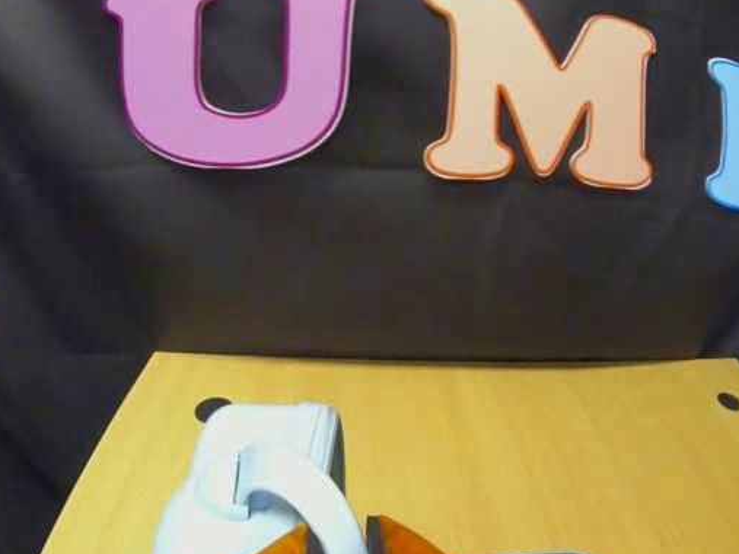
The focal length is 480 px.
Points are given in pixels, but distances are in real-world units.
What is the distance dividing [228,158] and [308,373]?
352mm

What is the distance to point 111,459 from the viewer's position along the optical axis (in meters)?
0.460

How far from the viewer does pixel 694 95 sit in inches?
20.72

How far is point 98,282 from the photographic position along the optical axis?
1.955 ft

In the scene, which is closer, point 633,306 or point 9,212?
point 9,212

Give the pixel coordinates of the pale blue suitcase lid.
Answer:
(241, 486)

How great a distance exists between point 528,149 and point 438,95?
0.137 meters

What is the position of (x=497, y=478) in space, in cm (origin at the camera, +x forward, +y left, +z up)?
(47.3, -15.0, -25.8)

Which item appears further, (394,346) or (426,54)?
(394,346)

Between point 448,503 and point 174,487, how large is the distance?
0.306m

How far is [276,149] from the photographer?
20.38 inches

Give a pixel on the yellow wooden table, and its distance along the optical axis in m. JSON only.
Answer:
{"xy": [532, 457], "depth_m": 0.505}

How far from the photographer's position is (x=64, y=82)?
453mm

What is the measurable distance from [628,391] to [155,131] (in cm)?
78.2

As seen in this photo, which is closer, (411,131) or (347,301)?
(411,131)

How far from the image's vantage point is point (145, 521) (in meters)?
0.386

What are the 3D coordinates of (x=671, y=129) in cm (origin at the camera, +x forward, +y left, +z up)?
(54.6, -43.4, 26.0)

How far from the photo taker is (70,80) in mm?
454

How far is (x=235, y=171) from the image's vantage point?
0.531 metres
